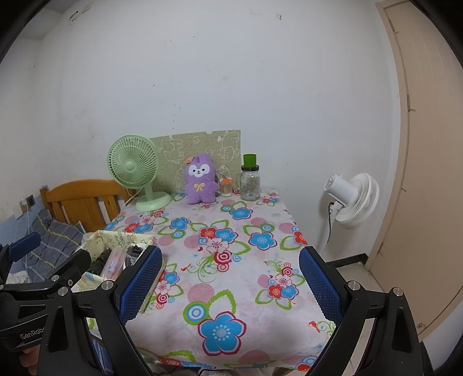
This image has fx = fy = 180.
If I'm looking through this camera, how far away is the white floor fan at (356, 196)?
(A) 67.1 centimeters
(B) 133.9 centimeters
A

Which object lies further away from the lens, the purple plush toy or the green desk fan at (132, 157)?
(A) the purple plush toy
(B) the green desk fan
A

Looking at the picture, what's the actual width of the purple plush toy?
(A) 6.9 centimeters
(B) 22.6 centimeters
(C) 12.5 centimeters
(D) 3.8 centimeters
C

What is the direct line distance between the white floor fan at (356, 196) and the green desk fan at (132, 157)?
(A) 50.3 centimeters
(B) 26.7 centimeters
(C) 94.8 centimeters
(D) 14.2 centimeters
C

